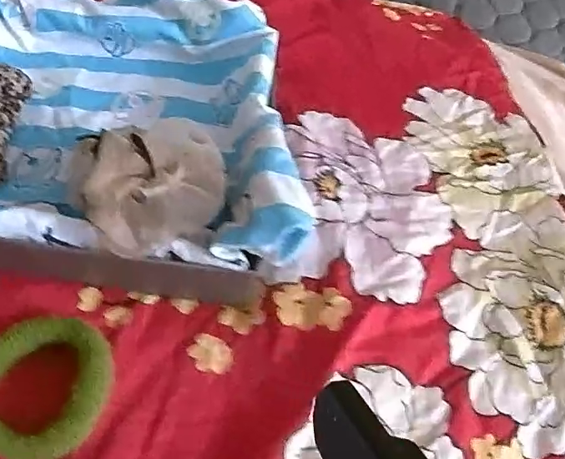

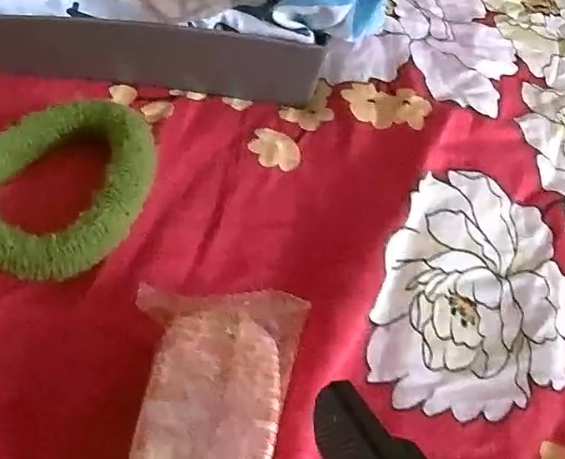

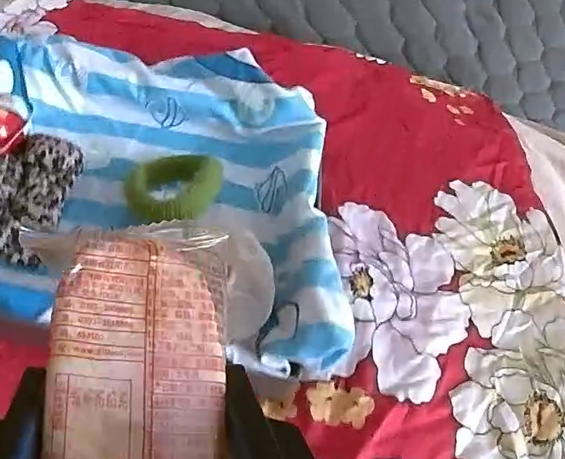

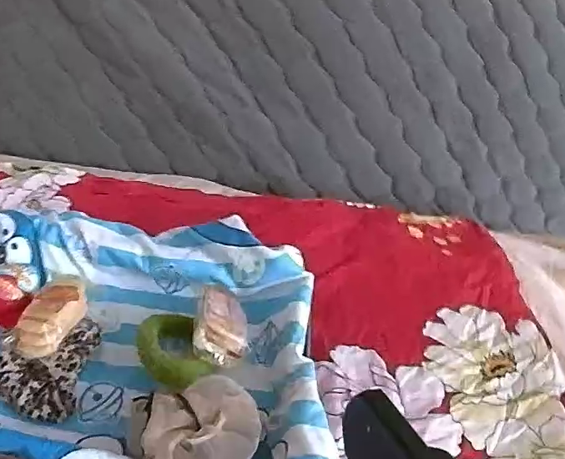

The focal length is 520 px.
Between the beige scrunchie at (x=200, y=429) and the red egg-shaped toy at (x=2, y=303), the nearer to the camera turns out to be the beige scrunchie.
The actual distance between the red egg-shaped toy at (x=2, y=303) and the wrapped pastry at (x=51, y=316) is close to 6.0 cm.
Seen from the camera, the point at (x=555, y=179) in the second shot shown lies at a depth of 24.4 cm.
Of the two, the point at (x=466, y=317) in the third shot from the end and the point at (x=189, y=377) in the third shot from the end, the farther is the point at (x=466, y=317) in the third shot from the end.
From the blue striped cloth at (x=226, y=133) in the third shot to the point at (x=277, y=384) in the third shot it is 21.0 cm.
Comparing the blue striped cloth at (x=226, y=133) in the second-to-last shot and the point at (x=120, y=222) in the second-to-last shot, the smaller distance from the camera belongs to the point at (x=120, y=222) in the second-to-last shot.
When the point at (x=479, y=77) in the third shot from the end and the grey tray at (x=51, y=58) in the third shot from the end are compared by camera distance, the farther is the point at (x=479, y=77) in the third shot from the end.
